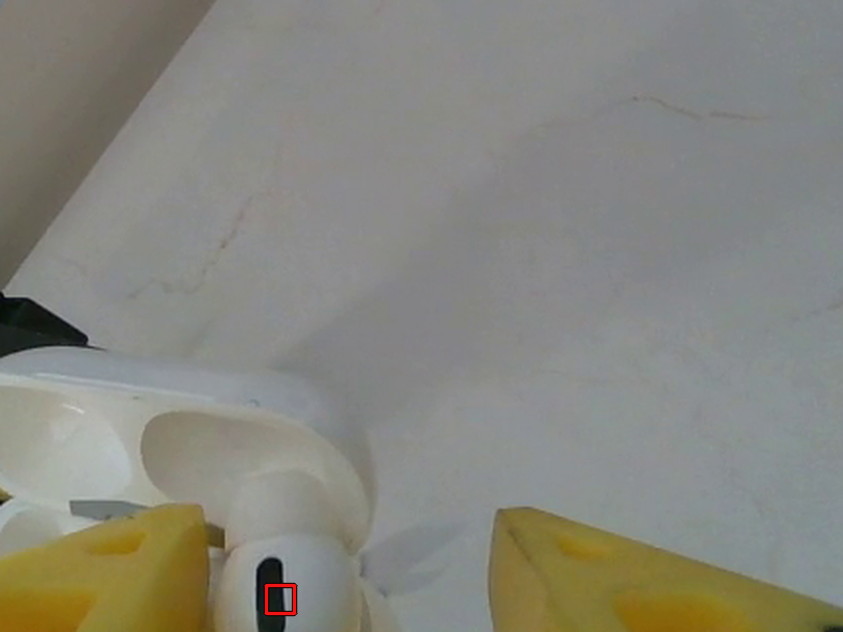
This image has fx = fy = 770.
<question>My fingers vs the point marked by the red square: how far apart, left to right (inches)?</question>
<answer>0.3 inches to the left.</answer>
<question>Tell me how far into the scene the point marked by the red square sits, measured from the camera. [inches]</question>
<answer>3.5 inches.</answer>
